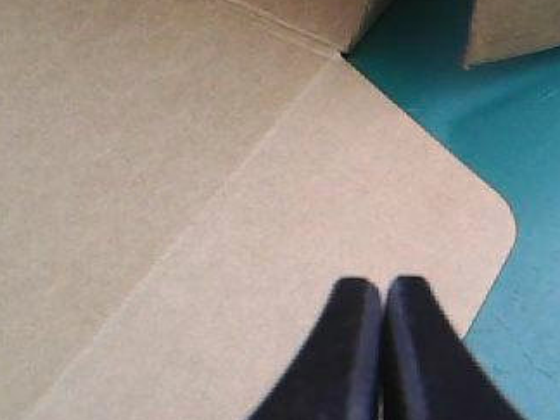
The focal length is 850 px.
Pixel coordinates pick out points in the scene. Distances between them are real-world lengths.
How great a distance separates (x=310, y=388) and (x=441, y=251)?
0.686 feet

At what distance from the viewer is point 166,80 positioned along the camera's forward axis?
0.339m

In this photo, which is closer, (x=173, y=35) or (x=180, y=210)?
(x=180, y=210)

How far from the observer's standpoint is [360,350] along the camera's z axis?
9.8 cm

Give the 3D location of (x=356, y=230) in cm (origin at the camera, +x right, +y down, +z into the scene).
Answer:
(2.7, 0.7, 29.9)

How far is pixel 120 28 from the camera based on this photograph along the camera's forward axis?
13.94 inches

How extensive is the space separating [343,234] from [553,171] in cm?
8.3

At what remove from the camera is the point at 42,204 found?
0.310 meters

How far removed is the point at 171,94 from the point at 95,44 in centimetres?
4.2

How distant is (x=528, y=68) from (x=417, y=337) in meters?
0.262

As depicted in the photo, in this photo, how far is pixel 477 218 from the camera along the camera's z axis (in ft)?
0.982

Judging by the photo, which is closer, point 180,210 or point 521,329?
point 521,329

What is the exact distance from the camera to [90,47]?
13.73 inches

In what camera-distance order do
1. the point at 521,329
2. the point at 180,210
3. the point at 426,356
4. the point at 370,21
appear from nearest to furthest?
the point at 426,356 → the point at 521,329 → the point at 180,210 → the point at 370,21

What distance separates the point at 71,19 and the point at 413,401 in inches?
11.95

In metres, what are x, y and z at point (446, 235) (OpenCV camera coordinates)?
(0.058, 0.009, 0.296)

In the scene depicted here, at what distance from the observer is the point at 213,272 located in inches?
11.54

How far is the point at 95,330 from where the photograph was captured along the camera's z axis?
0.284 metres

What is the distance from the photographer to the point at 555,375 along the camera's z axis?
0.881ft

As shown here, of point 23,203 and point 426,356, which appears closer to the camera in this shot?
point 426,356

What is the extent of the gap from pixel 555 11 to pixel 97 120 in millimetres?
178

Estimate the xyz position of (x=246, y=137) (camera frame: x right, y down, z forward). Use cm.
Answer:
(-1.3, -2.7, 32.2)

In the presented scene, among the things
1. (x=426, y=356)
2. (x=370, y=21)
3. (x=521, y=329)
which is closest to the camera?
(x=426, y=356)
